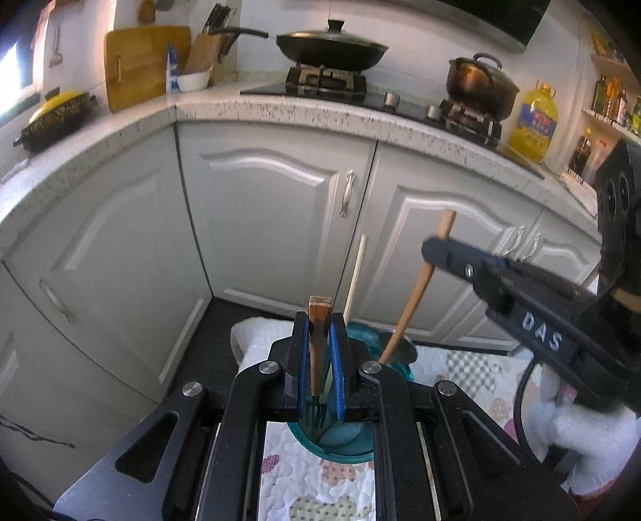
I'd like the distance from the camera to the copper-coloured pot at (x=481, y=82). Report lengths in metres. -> Approx. 0.406 metres.
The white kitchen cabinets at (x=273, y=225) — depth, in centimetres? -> Approx. 60.5 centimetres.
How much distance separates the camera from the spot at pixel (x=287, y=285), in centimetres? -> Approx. 76.8 centimetres.
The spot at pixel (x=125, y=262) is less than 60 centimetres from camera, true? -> Yep.
